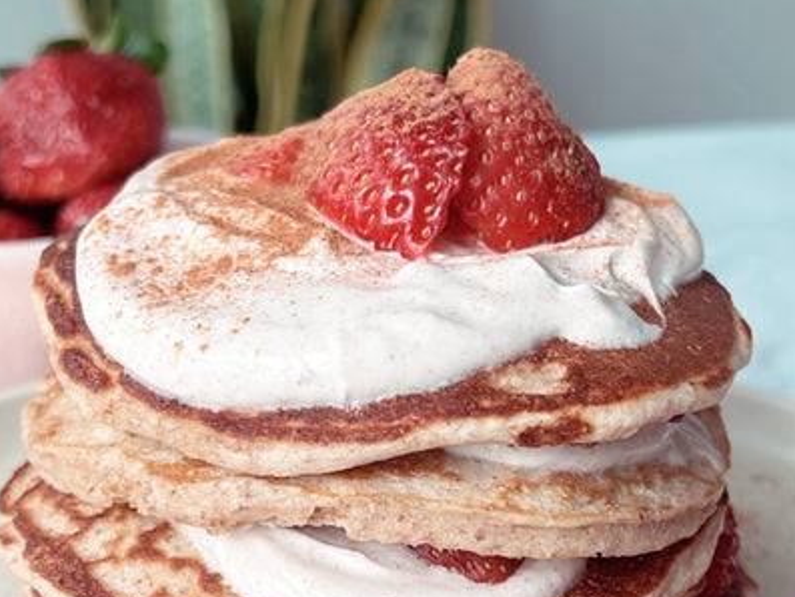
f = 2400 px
open gripper how much for the sliced strawberry at (x=521, y=159), in mm? Reply in plain English. Answer: About 20 millimeters.
How long would the whipped cream layer at (x=347, y=301) be if I held it up to a ruler, in mm? Reply in plain English. Answer: Roughly 86 millimeters.
how far apart the top pancake at (x=415, y=417) and the sliced strawberry at (x=521, y=159)
In mm, please. Reply in plain English. Answer: Best guess: 48 millimeters.
